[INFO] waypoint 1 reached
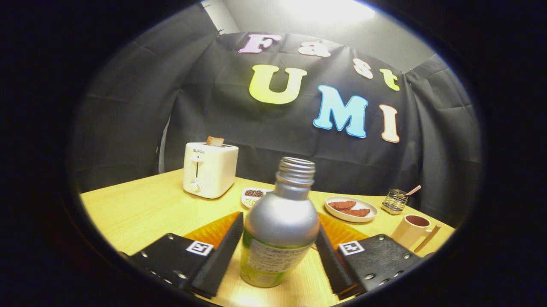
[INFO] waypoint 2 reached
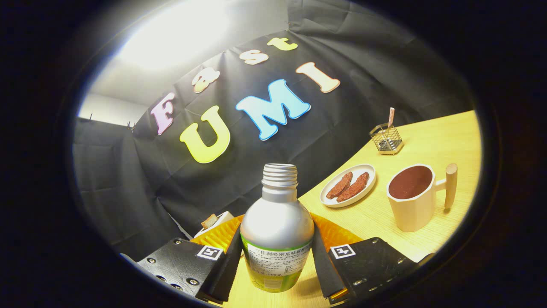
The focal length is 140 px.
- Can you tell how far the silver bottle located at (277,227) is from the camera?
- 8.9 cm
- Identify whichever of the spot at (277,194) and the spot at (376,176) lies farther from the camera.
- The spot at (376,176)
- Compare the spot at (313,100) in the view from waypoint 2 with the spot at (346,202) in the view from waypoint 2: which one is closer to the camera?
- The spot at (346,202) in the view from waypoint 2
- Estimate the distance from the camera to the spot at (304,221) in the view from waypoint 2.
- 9.8 cm
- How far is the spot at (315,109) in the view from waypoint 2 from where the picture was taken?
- 69.2 cm
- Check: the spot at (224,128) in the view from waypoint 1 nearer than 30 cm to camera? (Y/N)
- N
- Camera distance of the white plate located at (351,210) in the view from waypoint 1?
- 37.8 cm
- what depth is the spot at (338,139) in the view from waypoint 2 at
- 69.2 cm
